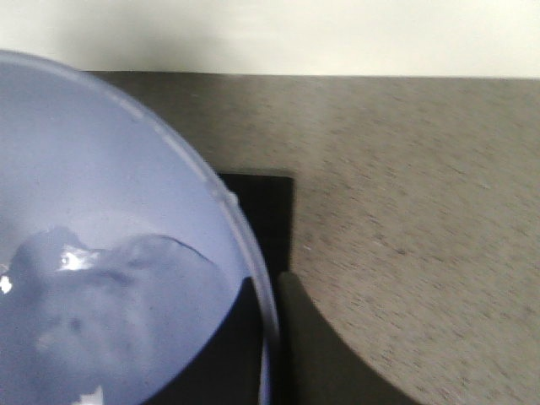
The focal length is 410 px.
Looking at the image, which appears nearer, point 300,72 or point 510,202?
point 510,202

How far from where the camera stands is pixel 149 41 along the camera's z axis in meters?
0.384

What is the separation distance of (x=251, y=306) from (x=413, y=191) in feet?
0.971

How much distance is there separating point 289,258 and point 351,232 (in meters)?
0.057

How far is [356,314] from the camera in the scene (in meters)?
0.323

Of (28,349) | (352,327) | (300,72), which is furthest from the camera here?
(300,72)

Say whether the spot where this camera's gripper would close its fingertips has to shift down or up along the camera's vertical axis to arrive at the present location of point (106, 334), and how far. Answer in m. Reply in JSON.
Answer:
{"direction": "down", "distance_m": 0.024}

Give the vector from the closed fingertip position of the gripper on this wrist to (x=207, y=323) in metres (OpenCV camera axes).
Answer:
(-0.026, 0.018, 0.043)

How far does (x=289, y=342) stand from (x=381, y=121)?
0.333m

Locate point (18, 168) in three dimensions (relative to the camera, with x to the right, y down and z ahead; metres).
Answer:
(-0.094, -0.009, 0.154)

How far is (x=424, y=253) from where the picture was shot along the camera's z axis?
338 millimetres

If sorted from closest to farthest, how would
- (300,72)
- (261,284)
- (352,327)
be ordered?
(261,284)
(352,327)
(300,72)

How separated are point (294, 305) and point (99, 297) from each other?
10.7cm

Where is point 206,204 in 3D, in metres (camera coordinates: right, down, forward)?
(-0.025, 0.004, 0.157)

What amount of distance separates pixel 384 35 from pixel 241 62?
0.442ft

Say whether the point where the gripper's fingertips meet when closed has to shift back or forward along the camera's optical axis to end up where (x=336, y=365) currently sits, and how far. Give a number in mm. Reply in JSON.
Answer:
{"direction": "back", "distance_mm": 46}

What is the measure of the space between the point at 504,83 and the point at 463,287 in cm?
19.8

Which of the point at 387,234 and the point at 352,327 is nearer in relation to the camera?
the point at 352,327

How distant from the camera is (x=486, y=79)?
391 millimetres

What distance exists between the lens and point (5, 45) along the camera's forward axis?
389 millimetres

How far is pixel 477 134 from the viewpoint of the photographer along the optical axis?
0.373m

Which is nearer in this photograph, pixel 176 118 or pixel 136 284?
pixel 136 284

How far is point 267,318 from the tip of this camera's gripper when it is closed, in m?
0.020

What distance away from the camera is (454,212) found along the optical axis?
35.0cm

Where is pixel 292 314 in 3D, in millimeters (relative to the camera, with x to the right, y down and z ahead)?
(4, 26, 90)

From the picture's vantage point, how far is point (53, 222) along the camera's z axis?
163 millimetres

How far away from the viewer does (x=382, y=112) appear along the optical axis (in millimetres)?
388
